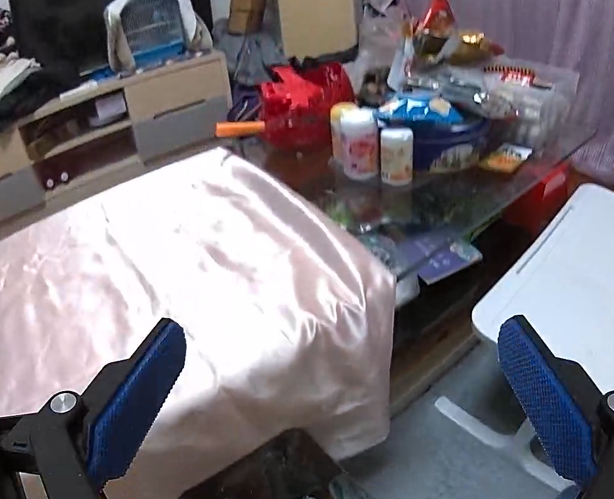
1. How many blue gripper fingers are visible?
Two fingers
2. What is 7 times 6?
It's 42
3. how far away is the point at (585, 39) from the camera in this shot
approx. 105.8 centimetres
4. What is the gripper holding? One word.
Nothing
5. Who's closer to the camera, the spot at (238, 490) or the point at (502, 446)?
the spot at (238, 490)
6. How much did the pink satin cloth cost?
Can't tell from the photo
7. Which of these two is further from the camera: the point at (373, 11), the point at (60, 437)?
the point at (373, 11)
